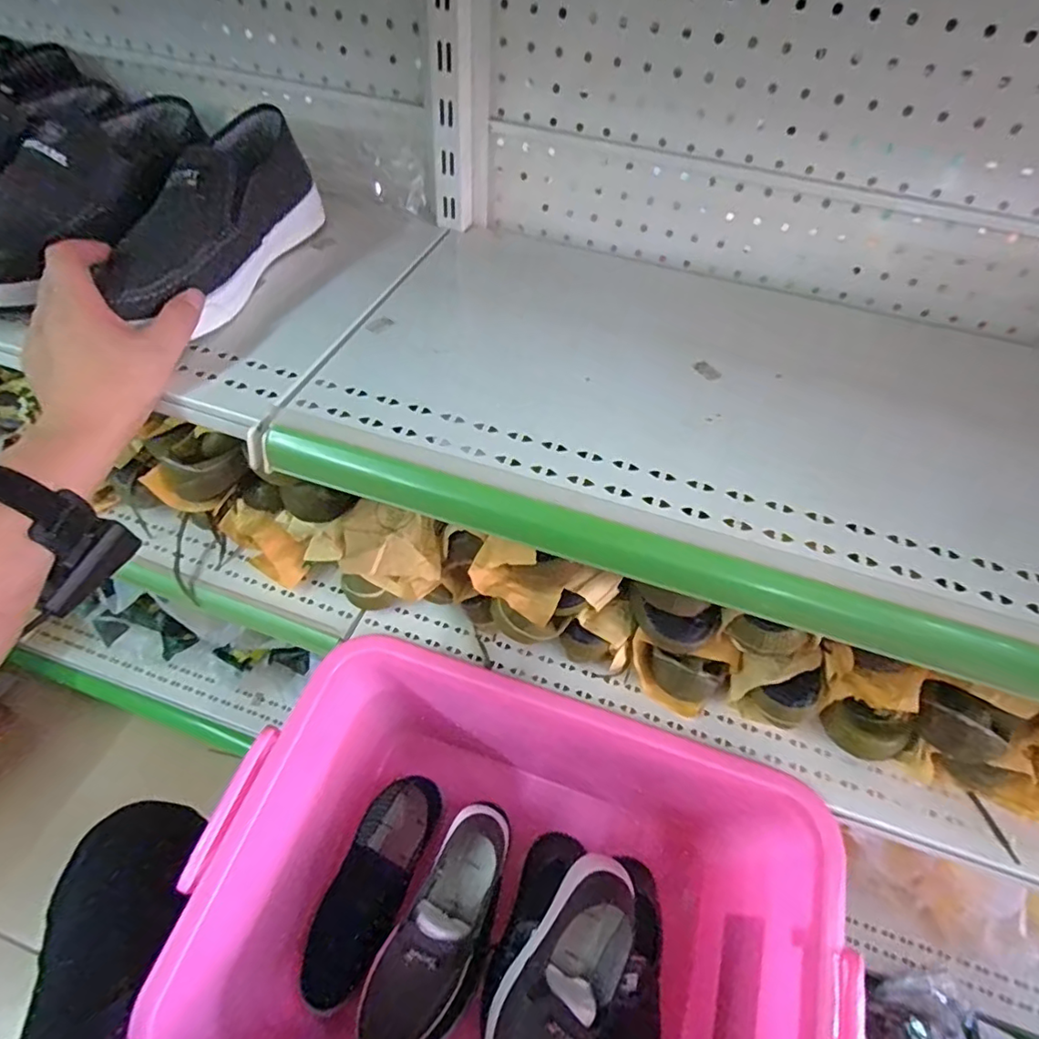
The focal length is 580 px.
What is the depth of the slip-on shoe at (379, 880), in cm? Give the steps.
Edges: (424, 778), (310, 1009)
Actual size parallel to the image plane ~ 32.1 cm
Size in pixels = sqrt((424 - 310)**2 + (1009 - 778)**2) = 258 px
Depth = focal length * actual size / size in pixels = 580 * 32.1 / 258 = 72.2 cm
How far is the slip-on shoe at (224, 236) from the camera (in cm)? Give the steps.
Edges: (292, 134), (118, 316)
Actual size parallel to the image plane ~ 20.3 cm
Size in pixels = sqrt((292 - 118)**2 + (316 - 134)**2) = 252 px
Depth = focal length * actual size / size in pixels = 580 * 20.3 / 252 = 46.7 cm
